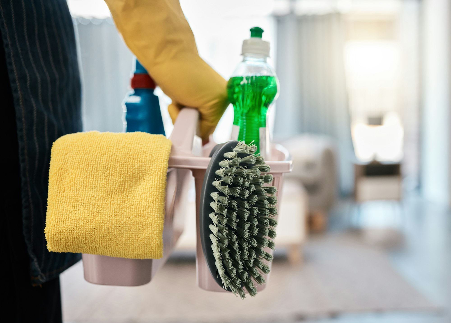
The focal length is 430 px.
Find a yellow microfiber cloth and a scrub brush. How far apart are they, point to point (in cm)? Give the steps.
Yellow microfiber cloth: pixel (107, 193), depth ≈ 41.7 cm
Scrub brush: pixel (237, 216), depth ≈ 41.2 cm
Offset across the image ≈ 12.8 cm
Depth offset = 41.7 - 41.2 = 0.5 cm
Distance = √(offset across the image² + depth offset²) = √(12.8² + 0.5²) = 12.8 cm
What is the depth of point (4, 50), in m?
0.476
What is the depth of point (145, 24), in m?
0.441
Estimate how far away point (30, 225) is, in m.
0.491
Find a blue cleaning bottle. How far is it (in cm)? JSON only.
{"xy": [142, 104], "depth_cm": 51.7}
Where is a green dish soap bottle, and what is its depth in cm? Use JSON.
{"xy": [253, 93], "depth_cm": 48.0}
